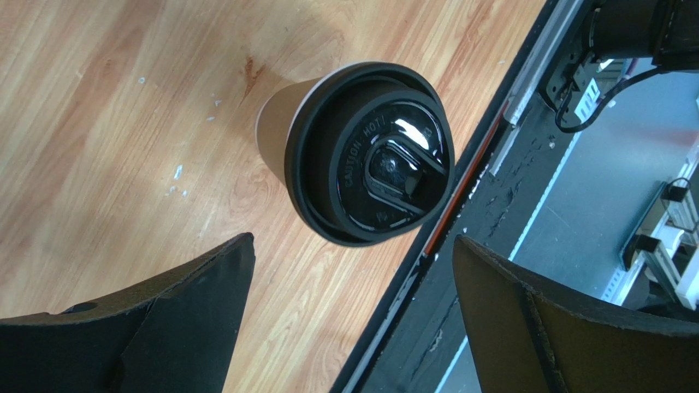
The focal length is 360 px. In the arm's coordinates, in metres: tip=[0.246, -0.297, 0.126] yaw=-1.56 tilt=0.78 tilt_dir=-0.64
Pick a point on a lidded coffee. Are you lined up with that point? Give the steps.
Lidded coffee: at (361, 155)
Going straight down, the gripper lands at: (333, 231)
Error right in the image ≈ 0.008 m
Error up in the image ≈ 0.036 m
Image right, in the arm's axes = (cos(yaw), sin(yaw)) = (cos(-1.56), sin(-1.56)) = (0.011, -1.000)
Image up, in the arm's axes = (-sin(yaw), cos(yaw)) = (1.000, 0.011)
Move = error right · image right + error up · image up = 0.008 · (0.011, -1.000) + 0.036 · (1.000, 0.011) = (0.036, -0.008) m
Goal = tip + move = (0.246, -0.297) + (0.036, -0.008) = (0.282, -0.305) m
Distance to move = √(0.036² + (-0.008)²) = 0.037 m
Lined up (within 0.02 m)? 0.037 ≥ 0.02, so no
